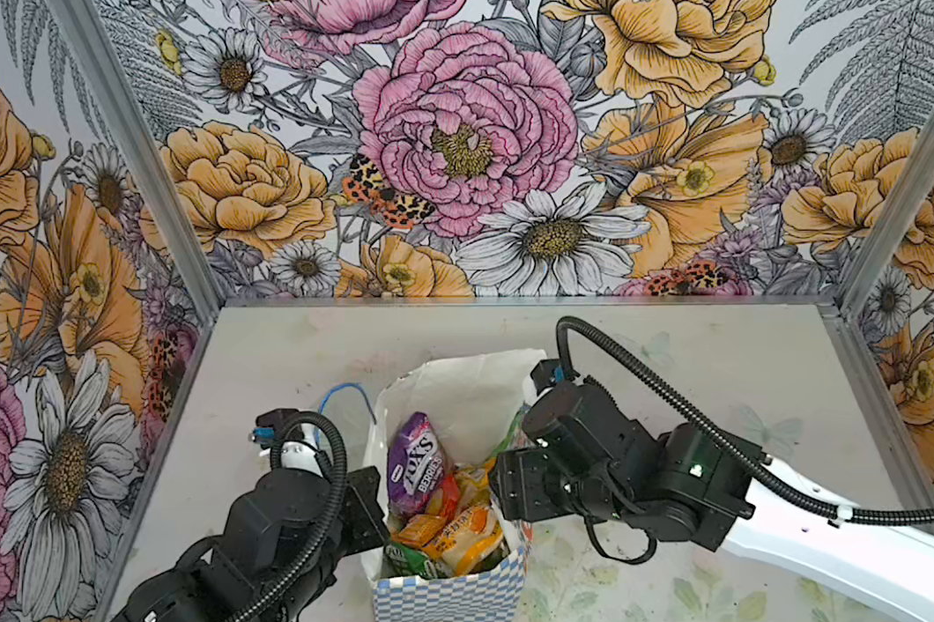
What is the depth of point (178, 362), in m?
1.148
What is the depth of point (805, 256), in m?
1.212
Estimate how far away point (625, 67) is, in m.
0.942
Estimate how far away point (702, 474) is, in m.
0.474
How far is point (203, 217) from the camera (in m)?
1.115
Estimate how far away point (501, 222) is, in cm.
113.5
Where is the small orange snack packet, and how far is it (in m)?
(419, 532), 0.805 m
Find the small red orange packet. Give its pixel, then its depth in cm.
(450, 496), 83.2 cm
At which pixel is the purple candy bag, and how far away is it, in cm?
(417, 467), 88.1 cm
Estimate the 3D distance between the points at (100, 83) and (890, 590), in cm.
106.2
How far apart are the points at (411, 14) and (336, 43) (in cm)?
11.3
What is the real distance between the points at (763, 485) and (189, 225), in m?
1.011
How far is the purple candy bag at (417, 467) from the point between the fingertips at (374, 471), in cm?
19.6
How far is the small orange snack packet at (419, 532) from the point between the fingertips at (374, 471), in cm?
15.3
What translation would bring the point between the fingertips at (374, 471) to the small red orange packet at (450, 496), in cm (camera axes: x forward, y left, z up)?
14.5, -6.7, -5.4
